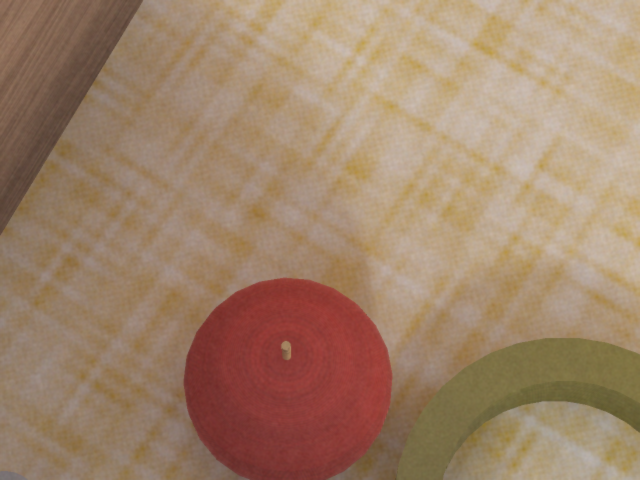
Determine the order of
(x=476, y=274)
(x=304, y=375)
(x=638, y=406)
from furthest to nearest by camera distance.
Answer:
(x=476, y=274)
(x=638, y=406)
(x=304, y=375)

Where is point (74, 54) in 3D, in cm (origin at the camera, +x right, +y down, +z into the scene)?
(-7.7, -5.8, 53.9)

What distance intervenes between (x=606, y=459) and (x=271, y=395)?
11.5cm

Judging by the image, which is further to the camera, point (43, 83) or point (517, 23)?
point (517, 23)

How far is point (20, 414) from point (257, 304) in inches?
3.65

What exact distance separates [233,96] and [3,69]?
0.099 meters

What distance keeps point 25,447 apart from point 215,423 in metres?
0.075

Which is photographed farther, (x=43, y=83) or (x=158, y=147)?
(x=158, y=147)

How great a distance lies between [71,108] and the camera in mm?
559

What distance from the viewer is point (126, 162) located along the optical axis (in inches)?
21.99

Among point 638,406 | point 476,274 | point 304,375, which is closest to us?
point 304,375

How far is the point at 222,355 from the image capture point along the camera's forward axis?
19.01 inches

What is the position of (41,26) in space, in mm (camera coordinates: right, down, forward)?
(-81, -62, 502)

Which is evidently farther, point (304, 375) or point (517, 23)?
point (517, 23)

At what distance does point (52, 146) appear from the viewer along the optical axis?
55.9 cm

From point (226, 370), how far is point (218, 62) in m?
0.131

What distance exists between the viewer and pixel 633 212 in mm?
553

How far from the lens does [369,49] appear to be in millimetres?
573

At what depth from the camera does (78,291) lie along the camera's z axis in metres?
0.544

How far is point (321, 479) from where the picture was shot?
495mm

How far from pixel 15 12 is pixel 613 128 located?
0.662ft

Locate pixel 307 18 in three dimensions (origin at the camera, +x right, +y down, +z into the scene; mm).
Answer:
(-4, -74, 576)

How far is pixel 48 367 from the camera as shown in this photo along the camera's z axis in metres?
0.535
